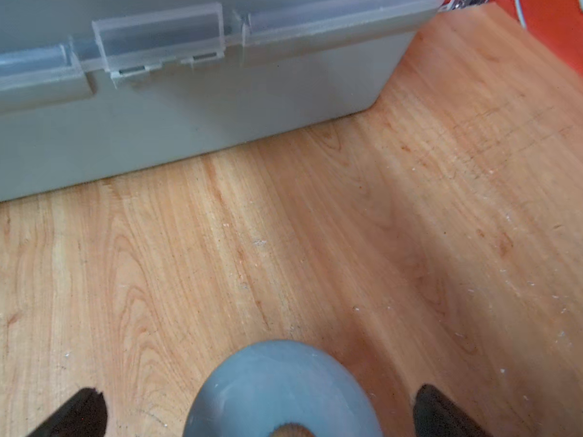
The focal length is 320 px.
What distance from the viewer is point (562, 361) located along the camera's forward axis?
9.91 inches

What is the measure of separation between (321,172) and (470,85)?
222 millimetres

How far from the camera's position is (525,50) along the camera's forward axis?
1.461 feet

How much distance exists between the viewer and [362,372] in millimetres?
224

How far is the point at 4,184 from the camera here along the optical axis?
0.216 m

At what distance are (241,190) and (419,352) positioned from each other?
0.583 ft

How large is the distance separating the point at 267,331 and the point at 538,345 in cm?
19.7

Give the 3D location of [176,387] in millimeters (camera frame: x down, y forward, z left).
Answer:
(102, 200, 75)

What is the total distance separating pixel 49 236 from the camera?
231mm

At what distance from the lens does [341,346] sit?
0.230 m

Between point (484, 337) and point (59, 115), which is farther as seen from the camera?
point (484, 337)

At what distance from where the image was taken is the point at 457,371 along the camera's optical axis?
0.236m

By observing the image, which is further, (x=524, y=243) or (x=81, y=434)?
(x=524, y=243)

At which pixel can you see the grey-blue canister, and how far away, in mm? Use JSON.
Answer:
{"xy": [284, 430], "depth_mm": 111}

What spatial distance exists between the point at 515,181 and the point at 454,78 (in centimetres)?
13.6

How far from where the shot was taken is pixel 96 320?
0.689 feet

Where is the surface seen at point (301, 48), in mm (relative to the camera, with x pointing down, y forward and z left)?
(-110, 227, -6)

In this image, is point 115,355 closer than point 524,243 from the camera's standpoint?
Yes
